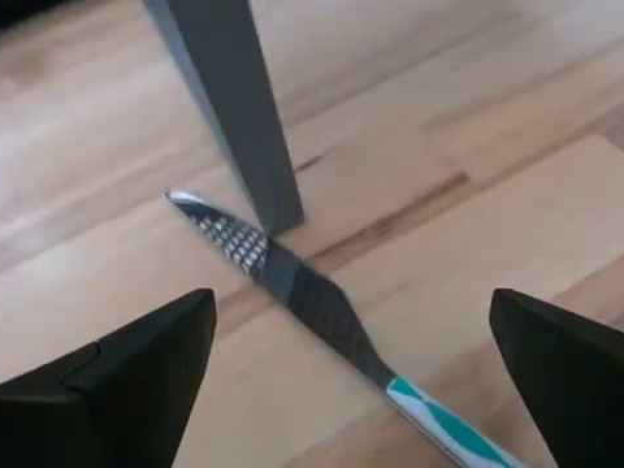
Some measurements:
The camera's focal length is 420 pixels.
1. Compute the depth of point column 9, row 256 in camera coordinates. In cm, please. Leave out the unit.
17.0
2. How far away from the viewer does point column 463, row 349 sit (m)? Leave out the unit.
0.126
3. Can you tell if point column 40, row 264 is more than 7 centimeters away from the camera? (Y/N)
Y
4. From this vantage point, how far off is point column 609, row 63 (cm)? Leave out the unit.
17.5
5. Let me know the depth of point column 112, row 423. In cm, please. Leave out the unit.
6.3
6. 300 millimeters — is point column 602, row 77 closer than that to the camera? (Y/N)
Y
